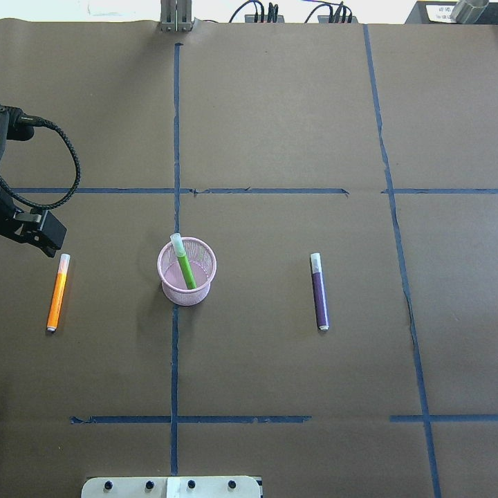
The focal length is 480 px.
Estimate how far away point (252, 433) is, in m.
0.75
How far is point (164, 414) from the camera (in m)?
0.76
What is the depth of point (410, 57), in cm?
101.7
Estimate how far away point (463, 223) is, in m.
0.88
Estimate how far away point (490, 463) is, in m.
0.74
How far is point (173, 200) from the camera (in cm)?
88.9
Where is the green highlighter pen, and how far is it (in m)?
(176, 241), 0.754 m
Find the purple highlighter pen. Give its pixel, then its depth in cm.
(320, 296), 81.7 cm
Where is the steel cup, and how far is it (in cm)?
(465, 12), 107.4 cm
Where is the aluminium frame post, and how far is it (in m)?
(176, 15), 0.992 m
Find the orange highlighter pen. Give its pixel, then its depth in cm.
(63, 263), 84.1 cm
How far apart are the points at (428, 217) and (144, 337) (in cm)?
55.9
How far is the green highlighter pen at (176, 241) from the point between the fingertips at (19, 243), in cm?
23.8
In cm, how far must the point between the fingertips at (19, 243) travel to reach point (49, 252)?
5.3
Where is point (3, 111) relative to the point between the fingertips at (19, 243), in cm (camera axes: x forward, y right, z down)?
-13.1, 2.9, -13.4
